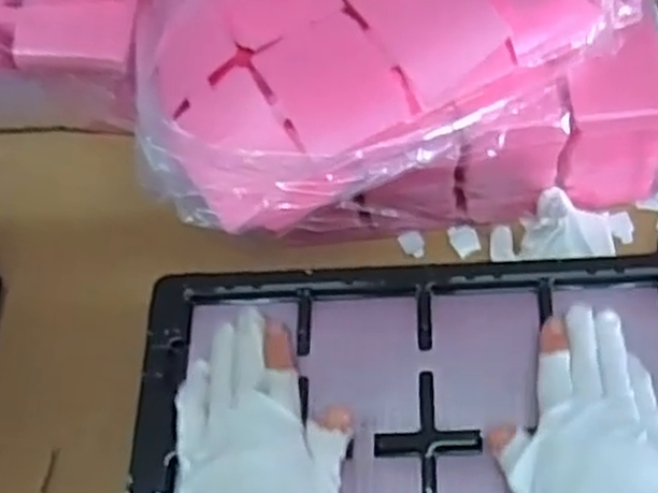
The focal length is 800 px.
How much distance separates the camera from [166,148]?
1.868ft

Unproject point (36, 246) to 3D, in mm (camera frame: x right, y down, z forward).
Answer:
(-251, -3, 742)

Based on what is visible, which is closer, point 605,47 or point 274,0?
point 605,47

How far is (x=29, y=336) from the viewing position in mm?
700

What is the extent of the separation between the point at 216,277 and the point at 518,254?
0.237 m

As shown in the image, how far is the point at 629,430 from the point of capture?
0.455 metres

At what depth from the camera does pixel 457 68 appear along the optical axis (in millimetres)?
518

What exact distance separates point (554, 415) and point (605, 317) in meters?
0.084

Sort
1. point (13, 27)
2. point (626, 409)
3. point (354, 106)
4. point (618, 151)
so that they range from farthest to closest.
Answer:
point (13, 27) → point (618, 151) → point (354, 106) → point (626, 409)

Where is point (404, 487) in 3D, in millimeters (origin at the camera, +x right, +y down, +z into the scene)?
(49, 145, 502)

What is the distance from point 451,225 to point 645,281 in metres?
0.189

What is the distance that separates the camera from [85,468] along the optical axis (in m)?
0.663

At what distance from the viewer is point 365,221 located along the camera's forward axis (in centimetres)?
67.5

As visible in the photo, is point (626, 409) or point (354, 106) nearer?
point (626, 409)

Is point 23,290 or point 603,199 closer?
point 603,199

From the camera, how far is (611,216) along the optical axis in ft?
2.142

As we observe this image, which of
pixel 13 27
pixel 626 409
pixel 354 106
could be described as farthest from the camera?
pixel 13 27

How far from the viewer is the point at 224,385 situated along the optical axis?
0.530 m

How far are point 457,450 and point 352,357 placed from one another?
0.092m

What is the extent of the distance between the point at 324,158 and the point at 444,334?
0.142 meters

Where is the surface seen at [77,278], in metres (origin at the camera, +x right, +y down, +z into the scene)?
(-0.211, 0.025, 0.728)

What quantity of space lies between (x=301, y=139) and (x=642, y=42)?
10.20 inches

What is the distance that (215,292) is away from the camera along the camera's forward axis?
571 millimetres
